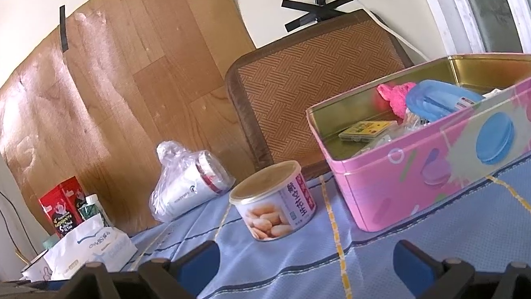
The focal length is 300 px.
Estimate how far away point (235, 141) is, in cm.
62.1
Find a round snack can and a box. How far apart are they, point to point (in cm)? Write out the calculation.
Round snack can: pixel (273, 200), depth ≈ 29.7 cm
Box: pixel (385, 184), depth ≈ 23.6 cm
Difference across the image ≈ 9.8 cm
Depth difference = 29.7 - 23.6 = 6.1 cm
Total distance = √(difference across the image² + depth difference²) = √(9.8² + 6.1²) = 11.5 cm
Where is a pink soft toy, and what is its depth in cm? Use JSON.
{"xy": [394, 95], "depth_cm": 47.1}
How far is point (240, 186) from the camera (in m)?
0.35
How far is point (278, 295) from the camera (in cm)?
22.6
